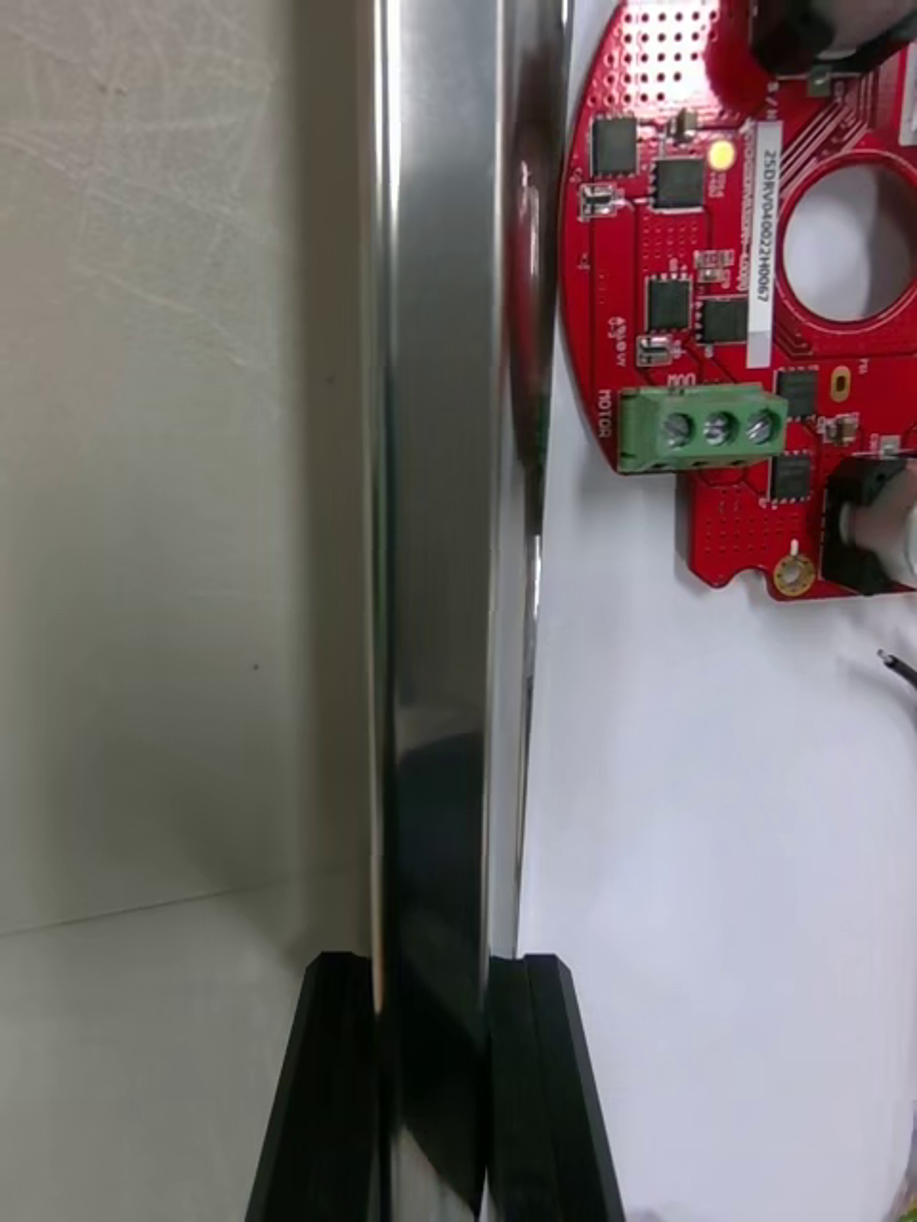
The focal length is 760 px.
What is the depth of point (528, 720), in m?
0.108
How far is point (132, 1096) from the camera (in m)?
0.107
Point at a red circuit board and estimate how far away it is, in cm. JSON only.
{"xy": [648, 62], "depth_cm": 8.7}
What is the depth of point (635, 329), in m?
0.095
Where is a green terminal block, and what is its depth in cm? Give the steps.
Pixel: (650, 426)
Opposite edges: (620, 431), (786, 423)
Span in the image = sqrt((786 - 620)**2 + (431 - 423)**2) = 166 px
Physical span ~ 1.9 cm
Distance from the camera = focal length * physical span / span in the image = 760 * 1.9 / 166 = 8.7 cm
